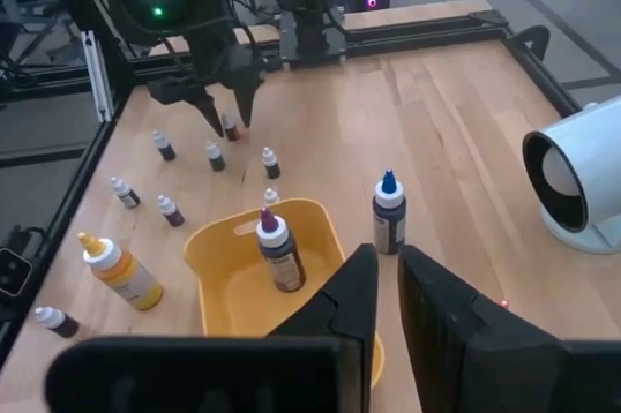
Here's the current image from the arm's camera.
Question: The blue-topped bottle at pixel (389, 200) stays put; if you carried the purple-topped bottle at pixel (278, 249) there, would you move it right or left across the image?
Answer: right

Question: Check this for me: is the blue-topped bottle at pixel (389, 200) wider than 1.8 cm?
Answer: Yes.

